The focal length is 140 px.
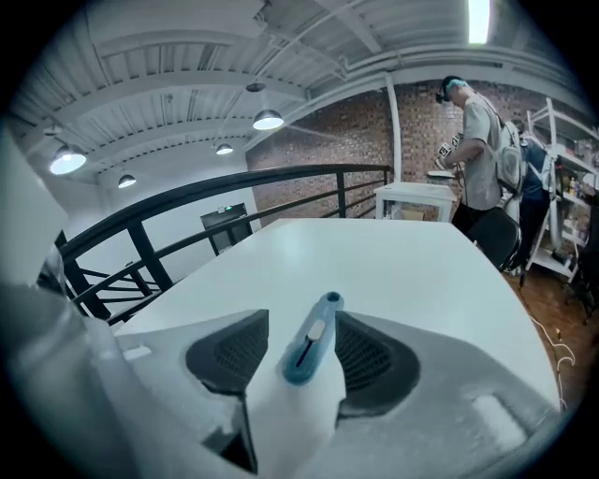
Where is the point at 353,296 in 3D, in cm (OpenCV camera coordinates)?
(7.2, 7.8, 18.3)

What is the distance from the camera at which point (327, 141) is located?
2.516 meters

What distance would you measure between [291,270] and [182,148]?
5817mm

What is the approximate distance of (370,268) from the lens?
0.230 meters

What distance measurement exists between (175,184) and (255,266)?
562.0 cm

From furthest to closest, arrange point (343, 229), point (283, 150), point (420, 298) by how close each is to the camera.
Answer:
1. point (283, 150)
2. point (343, 229)
3. point (420, 298)

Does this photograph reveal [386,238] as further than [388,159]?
No

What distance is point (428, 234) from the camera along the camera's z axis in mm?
298

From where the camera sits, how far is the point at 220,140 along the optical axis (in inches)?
155.88

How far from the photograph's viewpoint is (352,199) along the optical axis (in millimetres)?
2677

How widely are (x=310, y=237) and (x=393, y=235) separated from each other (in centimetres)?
21.9

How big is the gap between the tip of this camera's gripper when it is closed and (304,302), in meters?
0.086

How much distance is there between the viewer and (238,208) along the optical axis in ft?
18.391

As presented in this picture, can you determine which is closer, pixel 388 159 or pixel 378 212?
pixel 378 212

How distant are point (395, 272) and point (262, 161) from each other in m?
5.051

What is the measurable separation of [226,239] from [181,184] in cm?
315.3

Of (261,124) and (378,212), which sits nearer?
(378,212)

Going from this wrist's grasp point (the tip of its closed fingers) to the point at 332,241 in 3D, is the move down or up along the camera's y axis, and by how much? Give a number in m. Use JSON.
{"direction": "up", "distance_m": 0.048}

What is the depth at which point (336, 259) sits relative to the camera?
10.64 inches

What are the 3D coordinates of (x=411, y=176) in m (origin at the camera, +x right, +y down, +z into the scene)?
(1.709, -0.991, 1.767)

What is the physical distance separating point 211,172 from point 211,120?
206.5 cm

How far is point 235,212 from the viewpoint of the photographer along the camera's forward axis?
5.595 metres

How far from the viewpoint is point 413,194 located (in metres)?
0.837

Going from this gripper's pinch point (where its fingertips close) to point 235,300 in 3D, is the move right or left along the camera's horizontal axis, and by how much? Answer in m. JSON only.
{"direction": "left", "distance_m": 0.096}

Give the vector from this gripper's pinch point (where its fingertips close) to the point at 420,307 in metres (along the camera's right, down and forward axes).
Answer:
(0.161, 0.034, 0.034)

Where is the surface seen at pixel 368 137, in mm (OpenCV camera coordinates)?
(1137, -1738, 1971)

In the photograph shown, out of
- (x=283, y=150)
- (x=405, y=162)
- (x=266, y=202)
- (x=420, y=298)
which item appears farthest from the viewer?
(x=266, y=202)
